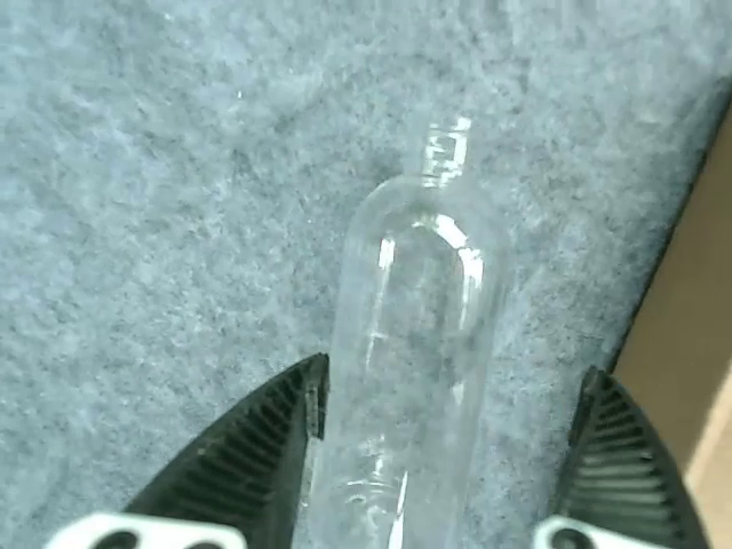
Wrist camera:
Which of the two, the surface at (348,458) or the surface at (44,228), is further from the camera?
the surface at (348,458)
Estimate depth: the surface at (430,184).
The surface at (430,184) sits about 5.8 in away.
So how far is the surface at (17,30) from the surface at (44,228)?
My estimate is 2.0 in.
Is distance camera to the surface at (477,419) smaller than 3 in?
nope
depth of the surface at (17,30)
The camera is 5.1 in from the surface at (17,30).
How far is the surface at (613,50) to the surface at (477,419)?
4.5 in
Say whether the surface at (503,105) is located less than 10 in from the camera that shot this.
yep
